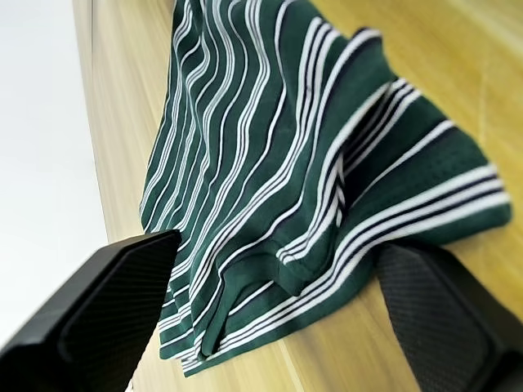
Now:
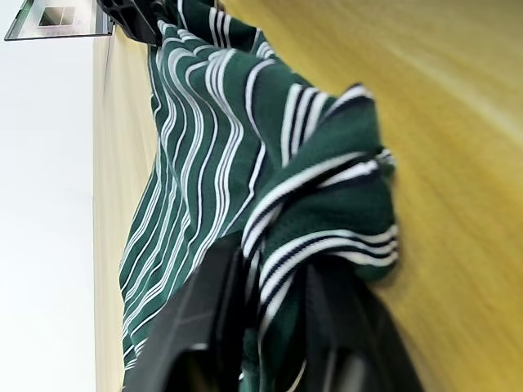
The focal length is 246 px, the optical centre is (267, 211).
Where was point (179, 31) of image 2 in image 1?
out of view
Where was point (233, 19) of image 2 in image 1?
out of view
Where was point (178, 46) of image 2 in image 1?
out of view
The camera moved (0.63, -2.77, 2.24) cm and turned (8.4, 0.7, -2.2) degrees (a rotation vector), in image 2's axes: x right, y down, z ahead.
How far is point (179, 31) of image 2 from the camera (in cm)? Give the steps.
Match in image 1: out of view, so can't triangulate
Estimated depth ~ 15.0 cm
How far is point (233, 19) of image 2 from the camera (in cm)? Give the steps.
Match in image 1: out of view, so can't triangulate
Estimated depth ~ 12.7 cm
